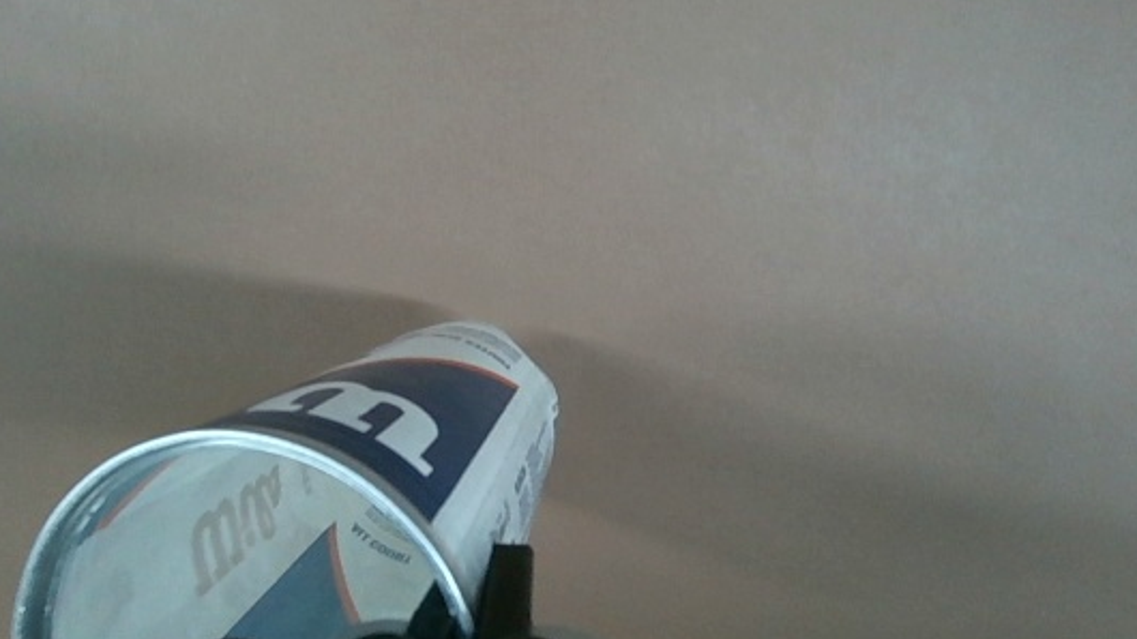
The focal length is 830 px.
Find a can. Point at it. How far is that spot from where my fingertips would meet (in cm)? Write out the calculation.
Where the fingertips would meet: pixel (484, 625), depth ≈ 16.4 cm
Can: pixel (294, 526), depth ≈ 19.8 cm
Forward = object depth - fingertip depth = 19.8 - 16.4 = 3.4 cm
Right of the fingertips ≈ -4.7 cm
Down from the fingertips ≈ -1.1 cm
Straight-line distance = √(forward² + right² + down²) = √(3.4² + (-4.7)² + (-1.1)²) = 5.9 cm
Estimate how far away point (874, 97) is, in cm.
36.4
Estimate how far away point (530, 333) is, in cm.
37.5
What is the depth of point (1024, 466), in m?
0.401
